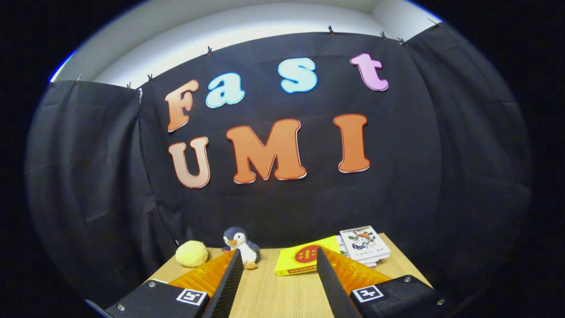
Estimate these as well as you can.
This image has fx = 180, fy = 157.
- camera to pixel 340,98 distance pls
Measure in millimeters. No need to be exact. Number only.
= 775
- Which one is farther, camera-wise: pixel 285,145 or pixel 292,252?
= pixel 285,145
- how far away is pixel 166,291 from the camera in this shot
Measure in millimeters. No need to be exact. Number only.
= 52
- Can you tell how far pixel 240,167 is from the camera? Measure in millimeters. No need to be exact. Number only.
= 867
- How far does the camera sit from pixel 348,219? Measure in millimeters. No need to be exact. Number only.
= 796
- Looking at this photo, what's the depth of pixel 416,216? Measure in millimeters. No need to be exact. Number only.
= 741
